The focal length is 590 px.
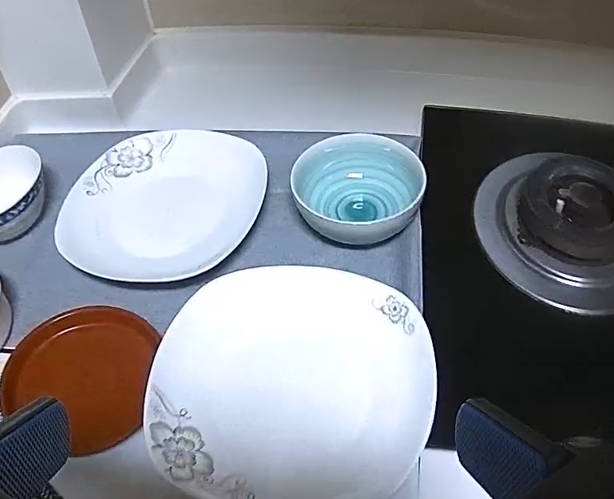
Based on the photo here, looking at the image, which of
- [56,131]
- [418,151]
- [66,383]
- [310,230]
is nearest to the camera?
[66,383]

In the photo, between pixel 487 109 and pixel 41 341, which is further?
pixel 487 109

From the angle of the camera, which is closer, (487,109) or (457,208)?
(457,208)

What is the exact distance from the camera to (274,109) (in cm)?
70.2

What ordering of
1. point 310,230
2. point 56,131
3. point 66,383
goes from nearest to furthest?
1. point 66,383
2. point 310,230
3. point 56,131

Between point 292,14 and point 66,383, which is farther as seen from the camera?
point 292,14

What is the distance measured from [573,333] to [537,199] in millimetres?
128

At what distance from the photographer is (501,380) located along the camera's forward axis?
44.7 centimetres

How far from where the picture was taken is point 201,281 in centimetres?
52.7

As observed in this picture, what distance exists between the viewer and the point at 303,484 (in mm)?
403

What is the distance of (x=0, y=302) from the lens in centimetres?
50.0

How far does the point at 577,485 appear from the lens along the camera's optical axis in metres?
0.076

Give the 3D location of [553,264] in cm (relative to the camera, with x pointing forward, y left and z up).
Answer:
(50.4, -22.1, -1.2)

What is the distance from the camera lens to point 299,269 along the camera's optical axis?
508mm

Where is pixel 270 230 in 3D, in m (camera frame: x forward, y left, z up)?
(0.564, 0.034, 0.018)

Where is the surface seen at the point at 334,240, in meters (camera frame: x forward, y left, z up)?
(0.539, -0.025, 0.008)

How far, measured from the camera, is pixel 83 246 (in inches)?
21.54

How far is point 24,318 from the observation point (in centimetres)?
51.6

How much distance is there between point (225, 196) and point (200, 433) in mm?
251

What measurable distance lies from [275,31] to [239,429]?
1.672ft

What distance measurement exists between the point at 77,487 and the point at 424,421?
26.2 centimetres

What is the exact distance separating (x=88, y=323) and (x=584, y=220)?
45.7 cm

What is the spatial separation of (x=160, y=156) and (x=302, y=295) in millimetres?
250
